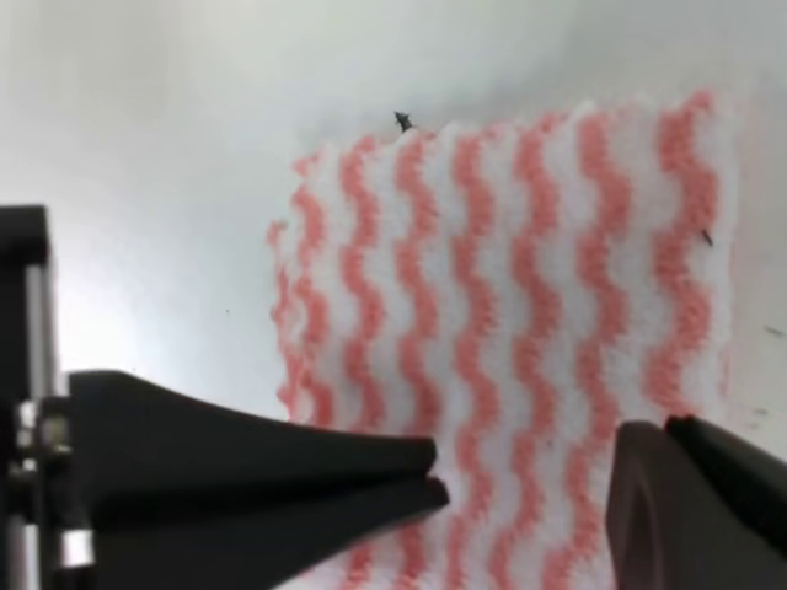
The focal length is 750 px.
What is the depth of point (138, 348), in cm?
24.0
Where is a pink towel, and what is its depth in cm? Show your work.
Location: (504, 291)
Endpoints: (288, 369), (730, 335)
Size in pixels = √((730 - 288)² + (369 - 335)²) = 443 px
True size ≈ 9.8 cm
Depth = focal length × true size / size in pixels = 750 × 9.8 / 443 = 16.6 cm
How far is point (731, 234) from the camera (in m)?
0.140
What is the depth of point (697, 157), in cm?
13.6
